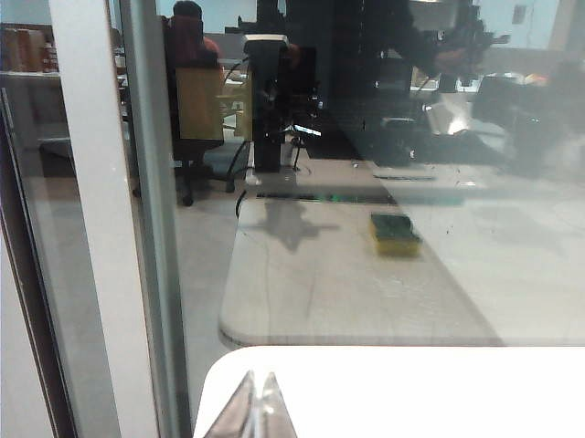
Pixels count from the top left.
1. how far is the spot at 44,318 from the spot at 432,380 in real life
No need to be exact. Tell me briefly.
Somewhere around 37 cm.
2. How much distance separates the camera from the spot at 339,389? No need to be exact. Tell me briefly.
Maybe 39 cm.
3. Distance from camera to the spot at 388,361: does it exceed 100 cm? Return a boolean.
false
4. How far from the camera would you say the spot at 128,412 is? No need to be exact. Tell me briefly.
Roughly 39 cm from the viewpoint.
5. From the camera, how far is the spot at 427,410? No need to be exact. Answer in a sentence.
The camera is 37 cm from the spot at 427,410.
